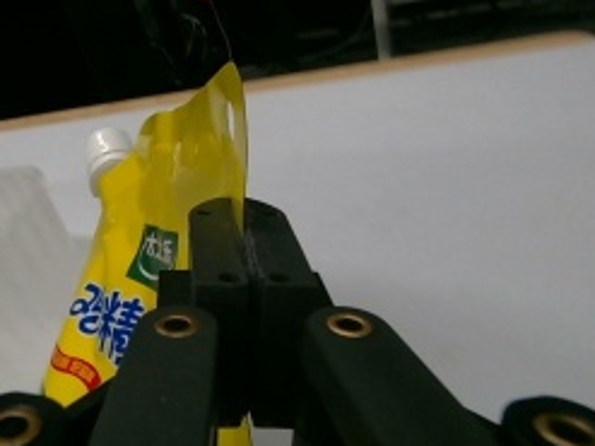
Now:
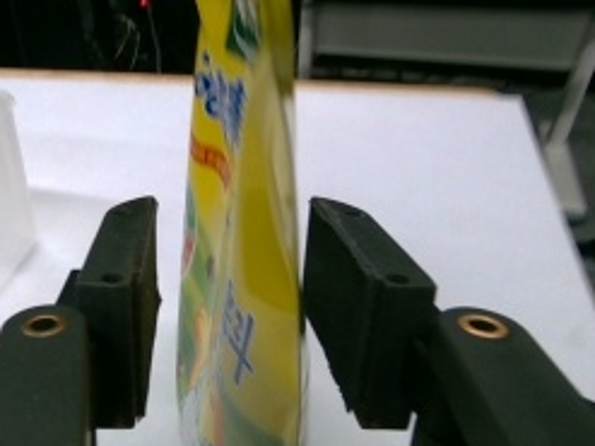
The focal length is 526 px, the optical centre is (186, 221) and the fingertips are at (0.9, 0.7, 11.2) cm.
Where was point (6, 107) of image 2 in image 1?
[37, 180]
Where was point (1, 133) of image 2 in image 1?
[40, 201]
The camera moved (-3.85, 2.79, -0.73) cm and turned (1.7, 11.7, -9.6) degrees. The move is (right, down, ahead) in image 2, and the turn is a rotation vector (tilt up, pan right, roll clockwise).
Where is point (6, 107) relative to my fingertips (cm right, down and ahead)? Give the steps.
Match in image 1: (37, 180)
Lens distortion: small
Without the rotation = (37, 180) rotated by (-1.7, -11.7, 9.6) degrees = (-78, 157)
Parallax in x = -78 − 6 = -84 px
Pixels from centre = -78 − 186 = -264 px
Depth = (focal length × move right − pixels from centre × move ahead) ÷ parallax = (526 × (-3.85) − (-264) × (-0.73)) ÷ (-84) = (-2025.1 − 192.72) ÷ (-84) = -2217.82 ÷ (-84) = 26.4 cm
Right of the camera = (x − centre x) × depth ÷ focal length = (6 − 186) × 26.4 ÷ 526 = -9.0 cm
Down from the camera = (y − centre y) × depth ÷ focal length = (107 − 221) × 26.4 ÷ 526 = -5.7 cm
Offset = (right, down, depth) − fingertips = (-9.0, -5.7, 26.4) − (0.9, 0.7, 11.2) = (-9.9, -6.4, 15.2) cm
Would closing now pinch that exact spot? no
